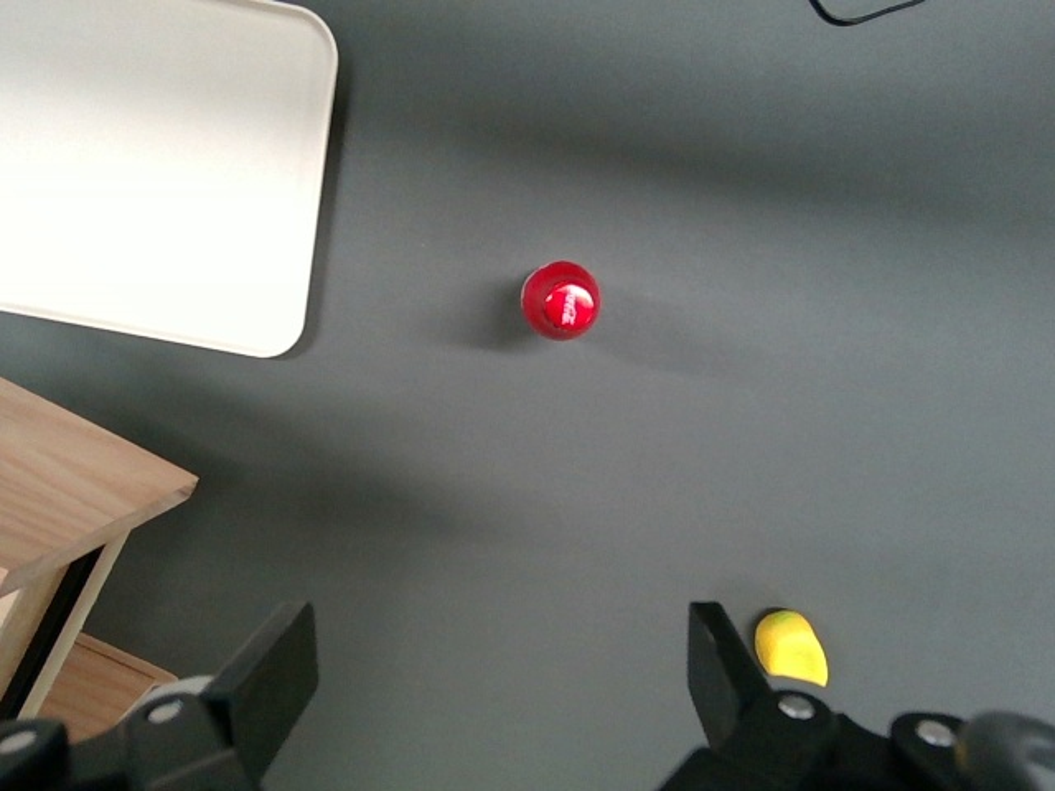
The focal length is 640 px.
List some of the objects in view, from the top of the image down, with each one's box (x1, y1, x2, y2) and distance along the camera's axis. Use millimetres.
- white tray: [0, 0, 338, 356], 501 mm
- red bottle: [521, 260, 602, 339], 394 mm
- yellow object: [755, 610, 829, 687], 541 mm

